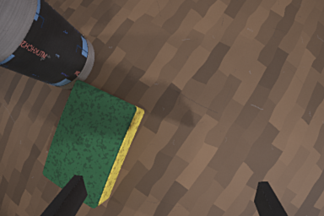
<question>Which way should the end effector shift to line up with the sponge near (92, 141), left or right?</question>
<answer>left</answer>
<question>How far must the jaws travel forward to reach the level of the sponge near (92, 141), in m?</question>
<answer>0.052 m</answer>
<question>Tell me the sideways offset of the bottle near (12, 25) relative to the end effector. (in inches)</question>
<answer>3.6 in to the left</answer>
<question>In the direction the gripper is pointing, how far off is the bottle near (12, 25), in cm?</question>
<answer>0.6 cm</answer>
